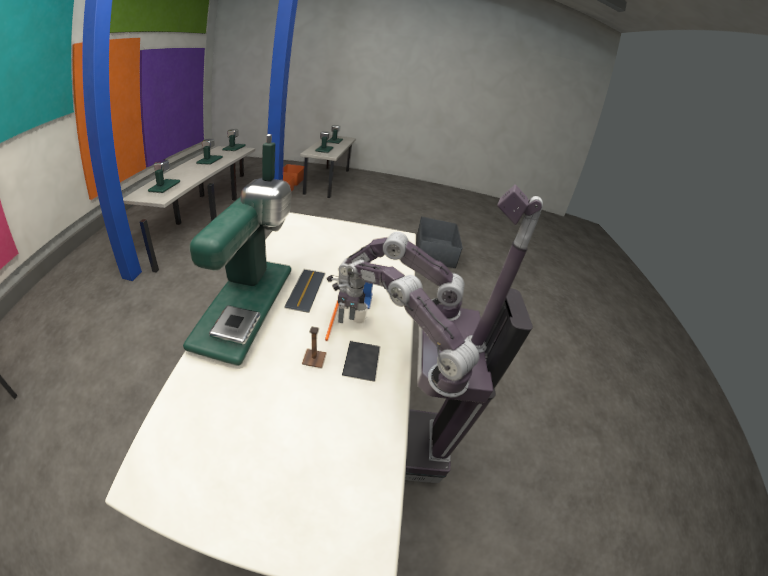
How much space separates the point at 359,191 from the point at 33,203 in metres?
4.827

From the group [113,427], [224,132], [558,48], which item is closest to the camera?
[113,427]

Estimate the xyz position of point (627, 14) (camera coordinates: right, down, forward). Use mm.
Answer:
(3920, -4403, 2761)

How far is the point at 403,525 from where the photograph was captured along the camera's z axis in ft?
4.849

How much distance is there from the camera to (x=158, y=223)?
3.552 metres

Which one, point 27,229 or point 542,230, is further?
point 542,230

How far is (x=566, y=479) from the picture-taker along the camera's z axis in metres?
1.752

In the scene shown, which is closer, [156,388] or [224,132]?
[156,388]

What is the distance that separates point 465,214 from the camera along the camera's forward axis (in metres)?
5.086

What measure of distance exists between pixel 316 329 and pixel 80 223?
4.396m

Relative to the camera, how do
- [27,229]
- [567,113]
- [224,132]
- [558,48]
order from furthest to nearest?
[224,132] > [567,113] > [558,48] > [27,229]

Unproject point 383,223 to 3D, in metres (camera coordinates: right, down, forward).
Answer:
(-0.007, -0.874, 4.321)

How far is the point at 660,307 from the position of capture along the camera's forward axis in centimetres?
390.8

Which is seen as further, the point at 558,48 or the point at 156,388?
the point at 558,48

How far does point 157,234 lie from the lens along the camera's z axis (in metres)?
3.346

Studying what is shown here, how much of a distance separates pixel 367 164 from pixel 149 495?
6.228 meters

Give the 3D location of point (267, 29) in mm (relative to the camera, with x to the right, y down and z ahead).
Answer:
(-2207, -4898, 4468)

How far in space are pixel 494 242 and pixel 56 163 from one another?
19.750ft

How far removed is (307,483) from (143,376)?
5.990 feet

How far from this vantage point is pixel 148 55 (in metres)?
3.037

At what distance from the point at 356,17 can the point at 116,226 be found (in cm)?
513.0

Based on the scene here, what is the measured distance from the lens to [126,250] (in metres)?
2.450

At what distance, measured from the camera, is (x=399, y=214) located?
464.1cm
